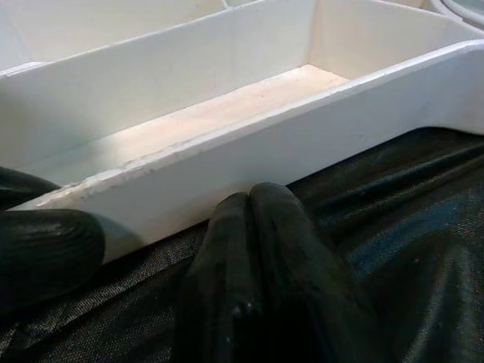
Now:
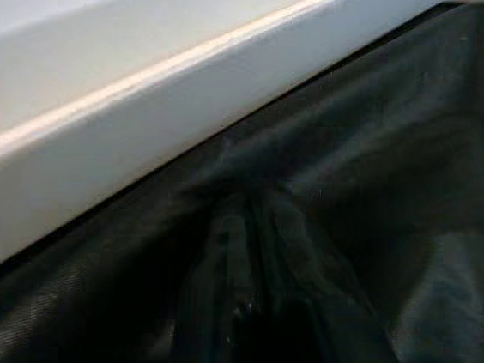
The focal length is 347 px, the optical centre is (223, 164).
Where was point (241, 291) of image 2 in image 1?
on the gripper
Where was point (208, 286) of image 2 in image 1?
on the gripper
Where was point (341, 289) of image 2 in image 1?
on the gripper
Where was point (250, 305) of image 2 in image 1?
on the gripper
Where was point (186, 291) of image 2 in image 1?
on the gripper
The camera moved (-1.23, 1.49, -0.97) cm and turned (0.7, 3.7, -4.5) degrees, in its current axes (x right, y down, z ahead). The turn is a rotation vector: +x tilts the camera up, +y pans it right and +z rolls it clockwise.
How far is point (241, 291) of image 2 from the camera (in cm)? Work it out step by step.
Match in image 1: it moves with the camera, so can't triangulate
Estimated depth ~ 5.8 cm
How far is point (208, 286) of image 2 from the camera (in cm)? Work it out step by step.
Match in image 1: it moves with the camera, so can't triangulate
Estimated depth ~ 6.0 cm
